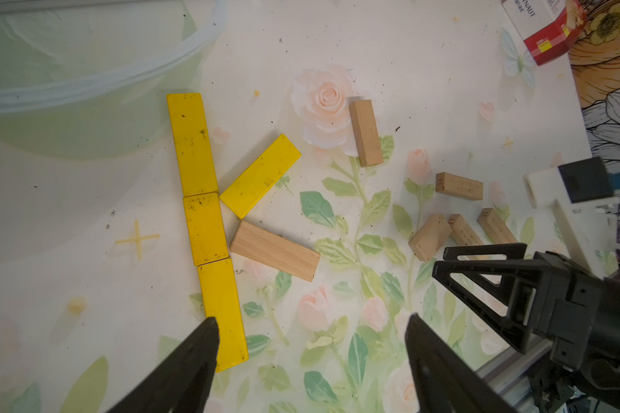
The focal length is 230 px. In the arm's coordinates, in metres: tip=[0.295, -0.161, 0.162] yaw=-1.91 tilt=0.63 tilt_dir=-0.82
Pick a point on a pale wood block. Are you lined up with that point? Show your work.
Pale wood block: pixel (261, 245)
Where the gripper would land if lowered straight down: (269, 266)
Error right in the picture ~ -0.008 m
Error up in the picture ~ 0.019 m
Picture right, in the arm's axes = (cos(yaw), sin(yaw)) = (cos(-1.91), sin(-1.91)) = (-0.333, -0.943)
Picture up, in the arm's axes = (-sin(yaw), cos(yaw)) = (0.943, -0.333)
Move = error right * picture right + error up * picture up = -0.008 * (-0.333, -0.943) + 0.019 * (0.943, -0.333) = (0.021, 0.001) m
Target = tip + move = (0.295, -0.161) + (0.021, 0.001) = (0.316, -0.160) m
Length of the move = sqrt(0.021**2 + 0.001**2) = 0.021 m
Lined up (within 0.02 m)? 0.021 >= 0.02, so no
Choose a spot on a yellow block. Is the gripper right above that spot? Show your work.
Yellow block: pixel (268, 168)
Where the gripper would land if lowered straight down: (269, 266)
Error right in the picture ~ -0.002 m
Error up in the picture ~ 0.092 m
Picture right, in the arm's axes = (cos(yaw), sin(yaw)) = (cos(-1.91), sin(-1.91)) = (-0.333, -0.943)
Picture up, in the arm's axes = (-sin(yaw), cos(yaw)) = (0.943, -0.333)
Move = error right * picture right + error up * picture up = -0.002 * (-0.333, -0.943) + 0.092 * (0.943, -0.333) = (0.087, -0.029) m
Target = tip + move = (0.295, -0.161) + (0.087, -0.029) = (0.382, -0.190) m
Length of the move = sqrt(0.087**2 + (-0.029)**2) = 0.092 m
Lined up (within 0.02 m)? 0.092 >= 0.02, so no
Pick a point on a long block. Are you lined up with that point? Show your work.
Long block: pixel (188, 124)
Where the gripper would land if lowered straight down: (269, 266)
Error right in the picture ~ -0.075 m
Error up in the picture ~ 0.126 m
Picture right, in the arm's axes = (cos(yaw), sin(yaw)) = (cos(-1.91), sin(-1.91)) = (-0.333, -0.943)
Picture up, in the arm's axes = (-sin(yaw), cos(yaw)) = (0.943, -0.333)
Move = error right * picture right + error up * picture up = -0.075 * (-0.333, -0.943) + 0.126 * (0.943, -0.333) = (0.144, 0.029) m
Target = tip + move = (0.295, -0.161) + (0.144, 0.029) = (0.439, -0.132) m
Length of the move = sqrt(0.144**2 + 0.029**2) = 0.147 m
Lined up (within 0.02 m)? 0.147 >= 0.02, so no
